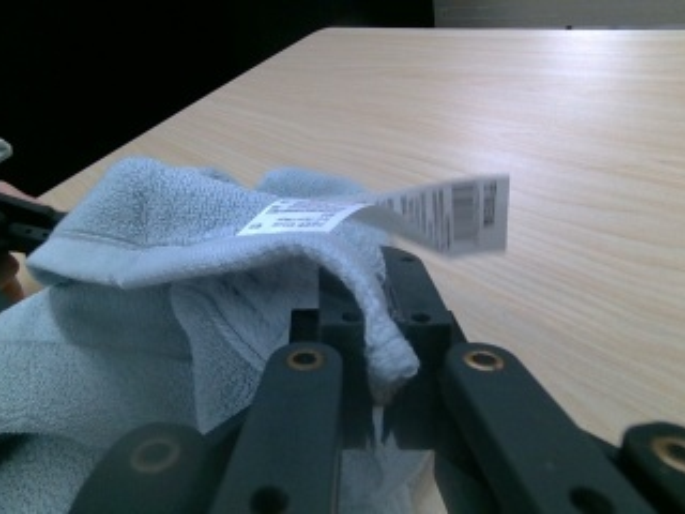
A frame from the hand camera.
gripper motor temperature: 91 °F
[request] Which is at less depth: pixel (495, 142) or pixel (1, 422)?
[reply] pixel (1, 422)
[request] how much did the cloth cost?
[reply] Can't tell the cloth's price from this photo.
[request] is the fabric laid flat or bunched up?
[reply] It's bunched up, with loose folds.
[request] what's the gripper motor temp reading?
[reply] The gripper motor temperature reads 91 °F.
[request] Give me the depth of the label at (454, 215). Measure in centimeters. Leave out the unit.
[reply] 18.6
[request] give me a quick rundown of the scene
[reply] A dark gripper in the foreground is at the edge of a light blue towel-like cloth with a white printed tag sticking out. Behind it is a light wood-grain tabletop, with a dark area at the upper left. Part of a hand and another dark object show at the left edge.
